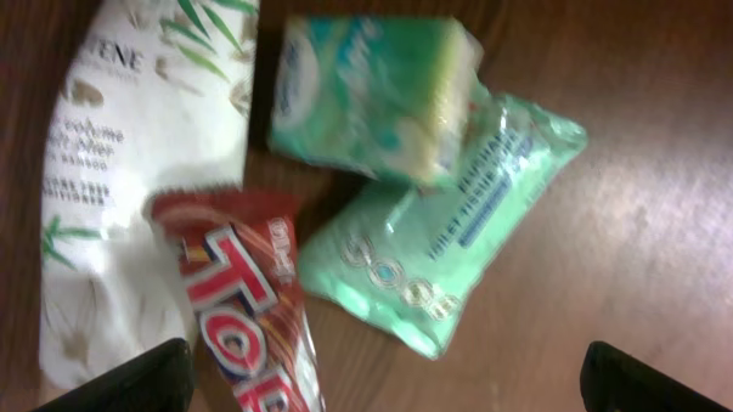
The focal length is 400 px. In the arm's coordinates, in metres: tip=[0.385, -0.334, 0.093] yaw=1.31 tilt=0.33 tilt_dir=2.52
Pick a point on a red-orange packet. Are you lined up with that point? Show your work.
Red-orange packet: at (227, 226)
Going straight down, the gripper lands at: (365, 283)
Offset right in the image ≈ -0.050 m
Offset up in the image ≈ 0.025 m
Image right, in the arm's axes = (cos(yaw), sin(yaw)) = (cos(1.31), sin(1.31)) = (0.258, 0.966)
Image up, in the arm's axes = (-sin(yaw), cos(yaw)) = (-0.966, 0.258)
Move = offset right · image right + offset up · image up = -0.050 · (0.258, 0.966) + 0.025 · (-0.966, 0.258) = (-0.037, -0.042) m
New position = tip + move = (0.385, -0.334) + (-0.037, -0.042) = (0.348, -0.376) m
Length of the move = √((-0.037)² + (-0.042)²) = 0.056 m
Lined up (within 0.02 m)? 0.056 ≥ 0.02, so no
